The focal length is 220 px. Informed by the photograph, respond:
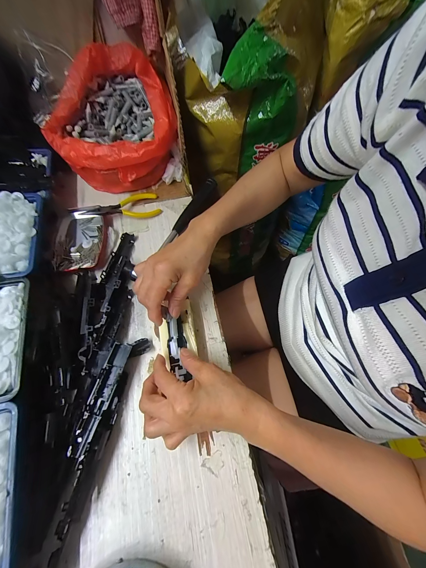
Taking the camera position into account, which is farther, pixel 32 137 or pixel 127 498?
pixel 32 137

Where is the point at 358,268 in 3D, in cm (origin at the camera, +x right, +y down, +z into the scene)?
(14.2, -1.5, 21.5)

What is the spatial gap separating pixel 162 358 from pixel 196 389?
2.48 inches

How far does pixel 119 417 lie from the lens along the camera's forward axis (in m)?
0.27

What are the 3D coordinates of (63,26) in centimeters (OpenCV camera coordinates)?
(-27.6, -47.4, 40.8)

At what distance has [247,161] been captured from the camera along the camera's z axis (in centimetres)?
45.3

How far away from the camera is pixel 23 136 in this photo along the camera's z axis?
0.38 meters

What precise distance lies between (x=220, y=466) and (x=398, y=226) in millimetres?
301

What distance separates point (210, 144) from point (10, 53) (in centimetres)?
37.0

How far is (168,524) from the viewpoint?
0.23 metres

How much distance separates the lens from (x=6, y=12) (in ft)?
1.19

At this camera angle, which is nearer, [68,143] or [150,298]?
[150,298]

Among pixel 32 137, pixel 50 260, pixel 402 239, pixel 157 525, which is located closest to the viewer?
pixel 402 239

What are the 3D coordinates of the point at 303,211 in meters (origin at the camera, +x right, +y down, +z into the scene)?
(0.308, -0.247, 0.749)

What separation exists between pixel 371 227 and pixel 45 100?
570 millimetres

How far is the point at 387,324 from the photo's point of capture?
18.7 cm

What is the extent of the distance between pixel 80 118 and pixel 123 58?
0.425 ft

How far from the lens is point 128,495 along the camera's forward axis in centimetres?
24.0

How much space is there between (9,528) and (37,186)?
41.6 centimetres

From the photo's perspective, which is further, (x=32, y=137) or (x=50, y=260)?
(x=32, y=137)

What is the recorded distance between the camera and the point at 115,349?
281 millimetres

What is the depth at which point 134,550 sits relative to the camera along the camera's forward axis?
0.735 feet

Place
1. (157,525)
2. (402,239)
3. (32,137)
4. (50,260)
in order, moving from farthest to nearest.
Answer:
(32,137) → (50,260) → (157,525) → (402,239)
